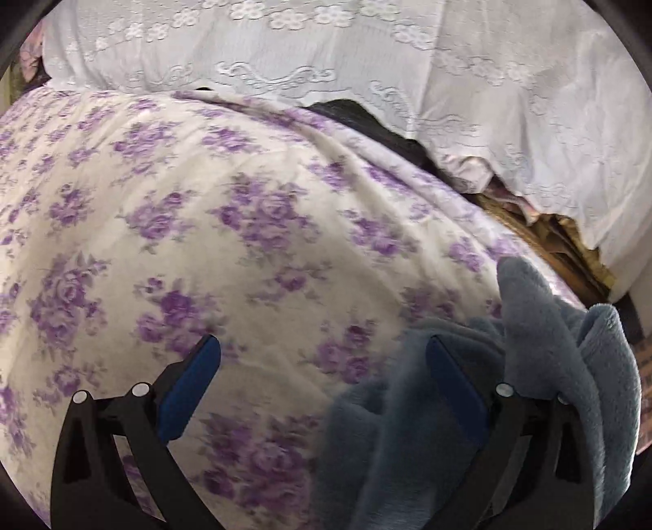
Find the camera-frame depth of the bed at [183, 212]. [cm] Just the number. 15.4
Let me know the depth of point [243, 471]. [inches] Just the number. 3.8
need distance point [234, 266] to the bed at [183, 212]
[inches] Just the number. 2.2
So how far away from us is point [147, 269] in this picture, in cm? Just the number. 12.6
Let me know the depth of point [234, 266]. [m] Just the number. 0.154
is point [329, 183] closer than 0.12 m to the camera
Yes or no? No.
